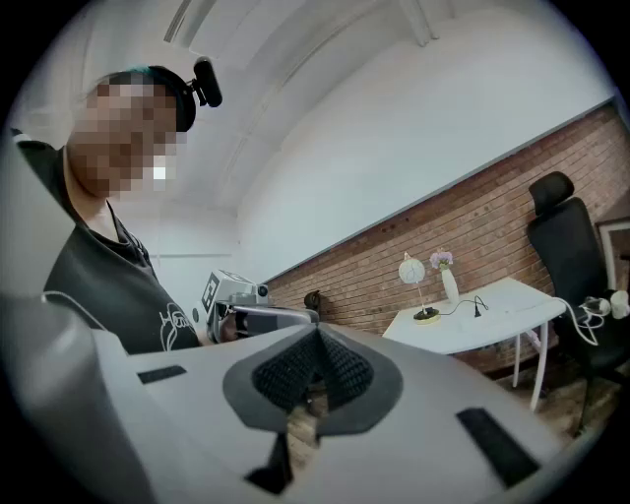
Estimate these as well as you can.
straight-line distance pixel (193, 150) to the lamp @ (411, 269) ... 2670 millimetres
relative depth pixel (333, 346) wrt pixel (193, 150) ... -1352 millimetres
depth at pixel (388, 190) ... 925 millimetres
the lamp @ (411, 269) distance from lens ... 648 millimetres
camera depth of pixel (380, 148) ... 929 millimetres
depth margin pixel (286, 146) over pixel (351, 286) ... 385 millimetres
